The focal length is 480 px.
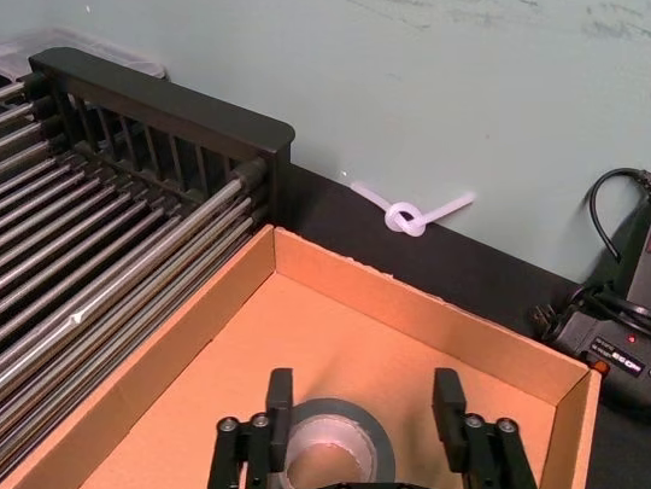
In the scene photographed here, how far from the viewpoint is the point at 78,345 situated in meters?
0.204

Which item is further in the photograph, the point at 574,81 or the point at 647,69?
the point at 574,81

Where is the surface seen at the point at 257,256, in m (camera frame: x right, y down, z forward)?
(-0.041, 0.007, 0.289)

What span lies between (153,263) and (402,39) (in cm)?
20.0

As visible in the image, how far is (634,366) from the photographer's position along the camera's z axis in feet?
0.780

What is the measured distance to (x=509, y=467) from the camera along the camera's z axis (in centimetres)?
14.5

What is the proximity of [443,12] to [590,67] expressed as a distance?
0.087 meters

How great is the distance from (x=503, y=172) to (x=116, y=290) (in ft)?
0.782

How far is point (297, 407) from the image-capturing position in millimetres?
224

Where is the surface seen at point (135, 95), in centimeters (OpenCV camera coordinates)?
(-12.2, -9.6, 31.1)

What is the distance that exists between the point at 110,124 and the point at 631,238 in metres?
0.350

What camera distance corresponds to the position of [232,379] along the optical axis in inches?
10.33

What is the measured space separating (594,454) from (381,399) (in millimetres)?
113

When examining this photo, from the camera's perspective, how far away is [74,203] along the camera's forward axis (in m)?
0.354

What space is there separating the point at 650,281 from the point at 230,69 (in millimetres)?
336

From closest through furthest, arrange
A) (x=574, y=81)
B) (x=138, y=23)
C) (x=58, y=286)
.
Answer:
1. (x=574, y=81)
2. (x=58, y=286)
3. (x=138, y=23)

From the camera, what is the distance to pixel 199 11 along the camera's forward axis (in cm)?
37.9

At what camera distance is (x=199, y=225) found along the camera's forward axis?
24.5 cm

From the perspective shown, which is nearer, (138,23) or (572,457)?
(572,457)

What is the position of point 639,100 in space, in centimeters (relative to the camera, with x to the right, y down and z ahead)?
(16.4, -7.5, 23.7)

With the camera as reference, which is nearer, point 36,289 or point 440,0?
point 440,0

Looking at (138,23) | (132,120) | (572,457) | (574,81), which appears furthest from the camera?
(138,23)

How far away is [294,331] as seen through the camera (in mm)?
286
